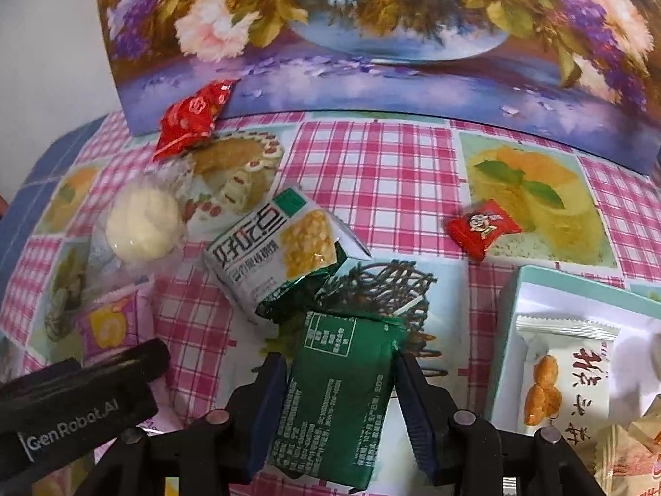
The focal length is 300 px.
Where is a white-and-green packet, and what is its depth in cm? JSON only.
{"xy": [278, 249], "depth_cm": 14.3}
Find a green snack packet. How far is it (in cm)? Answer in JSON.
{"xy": [335, 396], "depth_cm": 9.9}
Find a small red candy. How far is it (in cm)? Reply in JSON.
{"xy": [482, 227], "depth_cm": 15.1}
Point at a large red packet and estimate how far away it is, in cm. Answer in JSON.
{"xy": [192, 119], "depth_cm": 19.2}
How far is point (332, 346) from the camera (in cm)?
10.6
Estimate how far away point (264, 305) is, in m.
0.14
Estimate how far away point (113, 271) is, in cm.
18.8
